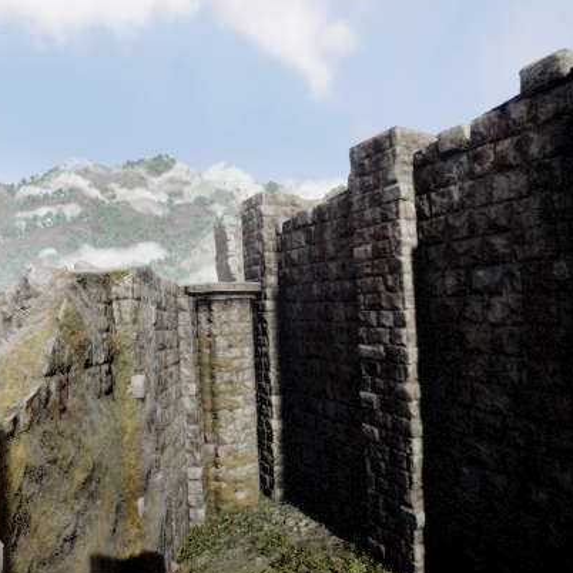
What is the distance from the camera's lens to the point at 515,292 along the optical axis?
23.6 ft

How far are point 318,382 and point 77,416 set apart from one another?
7218 mm

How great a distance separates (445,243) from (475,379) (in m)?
2.40

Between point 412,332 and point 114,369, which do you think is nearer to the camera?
point 114,369

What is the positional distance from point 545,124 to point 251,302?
27.1ft

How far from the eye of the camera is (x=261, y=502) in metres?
12.1

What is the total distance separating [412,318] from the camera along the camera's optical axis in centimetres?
851

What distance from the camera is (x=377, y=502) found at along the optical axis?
8932 millimetres

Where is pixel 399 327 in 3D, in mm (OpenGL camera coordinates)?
(2073, -784, -8545)

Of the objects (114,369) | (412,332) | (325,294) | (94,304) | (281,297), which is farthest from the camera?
(281,297)

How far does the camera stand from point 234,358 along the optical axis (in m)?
12.1

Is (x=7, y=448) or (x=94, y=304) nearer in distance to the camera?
(x=7, y=448)

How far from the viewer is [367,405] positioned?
9183mm

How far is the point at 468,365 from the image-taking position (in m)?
7.81

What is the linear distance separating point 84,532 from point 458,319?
6514mm

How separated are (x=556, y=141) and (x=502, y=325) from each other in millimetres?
2685

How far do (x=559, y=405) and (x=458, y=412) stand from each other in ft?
5.54

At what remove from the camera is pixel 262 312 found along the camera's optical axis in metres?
12.8

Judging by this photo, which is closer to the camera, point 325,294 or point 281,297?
point 325,294

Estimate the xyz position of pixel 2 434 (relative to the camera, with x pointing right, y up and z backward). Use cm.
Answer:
(-231, -120, -346)

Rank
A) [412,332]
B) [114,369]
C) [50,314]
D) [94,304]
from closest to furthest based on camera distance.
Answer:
[50,314] → [94,304] → [114,369] → [412,332]

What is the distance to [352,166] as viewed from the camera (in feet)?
31.8

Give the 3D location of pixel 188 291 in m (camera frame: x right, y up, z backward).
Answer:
(-2.63, -0.17, -12.10)
